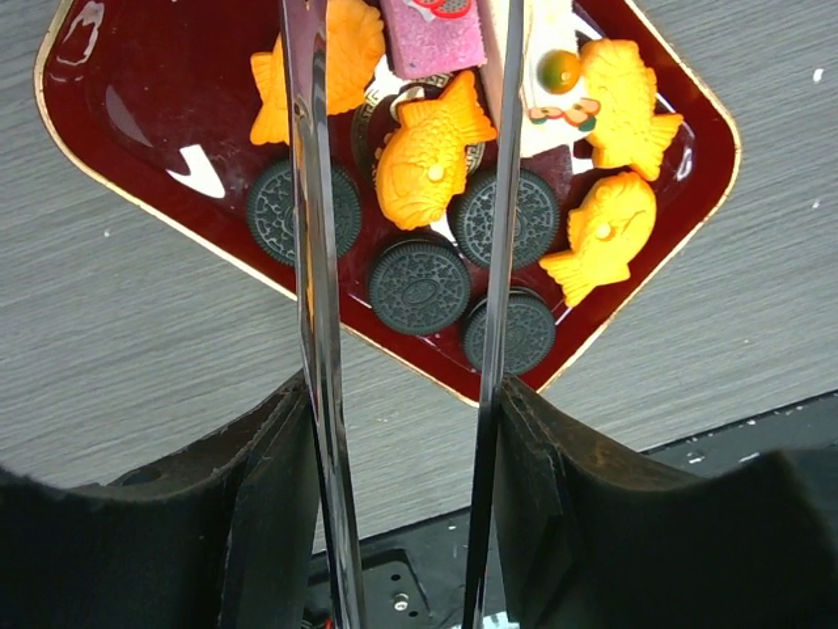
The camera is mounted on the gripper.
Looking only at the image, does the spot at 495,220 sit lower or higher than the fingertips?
higher
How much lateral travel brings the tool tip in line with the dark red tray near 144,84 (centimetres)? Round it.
left 10 centimetres
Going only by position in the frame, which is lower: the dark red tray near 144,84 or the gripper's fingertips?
the gripper's fingertips
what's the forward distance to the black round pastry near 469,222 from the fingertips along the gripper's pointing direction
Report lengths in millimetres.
about 87 millimetres
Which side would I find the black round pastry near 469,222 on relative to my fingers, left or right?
right
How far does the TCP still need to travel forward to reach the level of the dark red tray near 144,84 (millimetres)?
about 106 millimetres
